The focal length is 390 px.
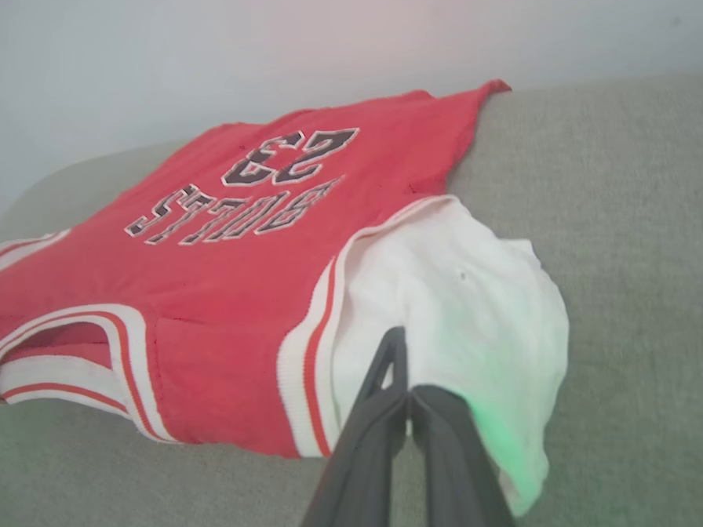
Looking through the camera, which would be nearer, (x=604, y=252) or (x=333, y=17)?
(x=604, y=252)

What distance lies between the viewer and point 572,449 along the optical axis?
5.76 inches

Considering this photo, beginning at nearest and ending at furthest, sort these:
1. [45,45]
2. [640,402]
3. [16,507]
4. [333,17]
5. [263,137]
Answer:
1. [640,402]
2. [16,507]
3. [263,137]
4. [333,17]
5. [45,45]

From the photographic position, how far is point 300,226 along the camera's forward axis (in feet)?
0.793

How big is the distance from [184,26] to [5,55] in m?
0.366

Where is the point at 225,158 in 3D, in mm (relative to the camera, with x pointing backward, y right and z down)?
(-362, -111, -93)

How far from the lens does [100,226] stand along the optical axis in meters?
0.321

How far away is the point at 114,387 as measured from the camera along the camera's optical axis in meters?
0.195

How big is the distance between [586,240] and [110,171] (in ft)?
1.713

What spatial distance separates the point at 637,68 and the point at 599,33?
0.057 meters

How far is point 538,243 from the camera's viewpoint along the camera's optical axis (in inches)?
7.79

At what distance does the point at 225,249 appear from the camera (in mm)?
247

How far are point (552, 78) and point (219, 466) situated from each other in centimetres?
46.5

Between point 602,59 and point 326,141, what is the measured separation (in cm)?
30.5

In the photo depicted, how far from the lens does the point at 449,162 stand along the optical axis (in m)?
0.246

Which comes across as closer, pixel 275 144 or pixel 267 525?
pixel 267 525

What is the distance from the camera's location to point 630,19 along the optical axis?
336 millimetres

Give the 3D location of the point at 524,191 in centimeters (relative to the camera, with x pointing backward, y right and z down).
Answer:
(-22.2, 10.3, -4.3)

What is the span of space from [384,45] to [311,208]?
0.291 meters

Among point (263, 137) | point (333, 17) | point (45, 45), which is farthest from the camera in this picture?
point (45, 45)

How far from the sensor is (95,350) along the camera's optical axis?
0.678 ft

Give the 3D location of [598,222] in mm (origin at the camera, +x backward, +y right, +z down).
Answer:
(-192, 131, -22)

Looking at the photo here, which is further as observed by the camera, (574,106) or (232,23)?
(232,23)
